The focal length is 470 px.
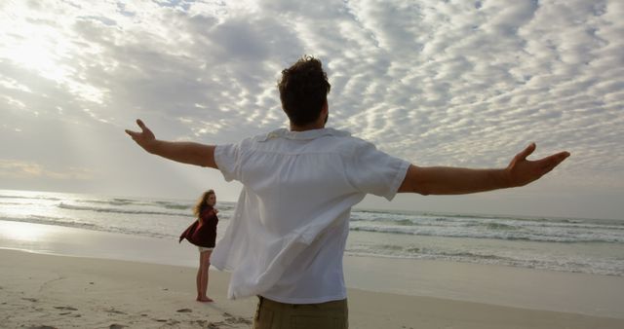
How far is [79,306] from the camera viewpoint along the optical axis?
6.22 meters

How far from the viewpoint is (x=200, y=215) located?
298 inches

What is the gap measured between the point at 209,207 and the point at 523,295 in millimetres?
6073

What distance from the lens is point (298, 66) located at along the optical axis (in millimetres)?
1724

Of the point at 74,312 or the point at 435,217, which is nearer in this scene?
the point at 74,312

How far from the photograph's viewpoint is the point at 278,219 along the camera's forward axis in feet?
5.62

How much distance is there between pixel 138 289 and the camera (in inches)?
305

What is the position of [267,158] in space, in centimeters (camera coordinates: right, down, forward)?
(-17, -2, 178)

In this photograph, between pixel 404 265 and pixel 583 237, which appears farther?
pixel 583 237

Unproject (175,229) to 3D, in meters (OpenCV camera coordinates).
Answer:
(-6.30, 2.98, 21.47)

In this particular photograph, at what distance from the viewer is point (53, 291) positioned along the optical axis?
708cm

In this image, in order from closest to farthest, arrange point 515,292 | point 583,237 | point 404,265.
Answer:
1. point 515,292
2. point 404,265
3. point 583,237

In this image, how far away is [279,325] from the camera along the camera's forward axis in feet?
5.77

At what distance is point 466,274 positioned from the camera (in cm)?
1090

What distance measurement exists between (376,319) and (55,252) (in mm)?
9609

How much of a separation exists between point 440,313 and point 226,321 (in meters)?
3.26

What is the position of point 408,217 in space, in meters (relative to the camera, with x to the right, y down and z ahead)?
(7.49, 4.14, 36.41)

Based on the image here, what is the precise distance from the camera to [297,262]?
170 cm

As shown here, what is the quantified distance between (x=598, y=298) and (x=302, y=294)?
910 centimetres

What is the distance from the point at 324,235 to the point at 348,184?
0.22 meters

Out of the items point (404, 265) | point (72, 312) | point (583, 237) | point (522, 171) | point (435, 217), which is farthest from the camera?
point (435, 217)

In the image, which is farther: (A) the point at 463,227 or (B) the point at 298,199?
(A) the point at 463,227

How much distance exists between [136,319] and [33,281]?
3111mm
